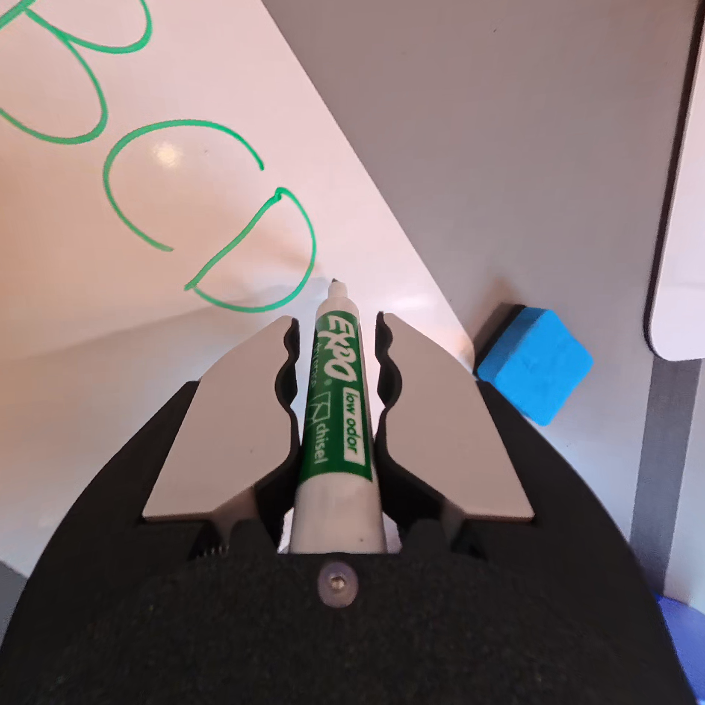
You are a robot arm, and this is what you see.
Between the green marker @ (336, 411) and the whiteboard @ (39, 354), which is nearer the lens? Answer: the green marker
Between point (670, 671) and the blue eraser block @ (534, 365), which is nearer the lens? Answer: point (670, 671)
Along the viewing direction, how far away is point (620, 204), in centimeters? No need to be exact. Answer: approximately 21 cm
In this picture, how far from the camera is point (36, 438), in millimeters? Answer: approximately 139 mm
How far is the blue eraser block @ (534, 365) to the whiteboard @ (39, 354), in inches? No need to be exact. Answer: approximately 9 in
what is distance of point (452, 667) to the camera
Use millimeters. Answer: approximately 44 mm
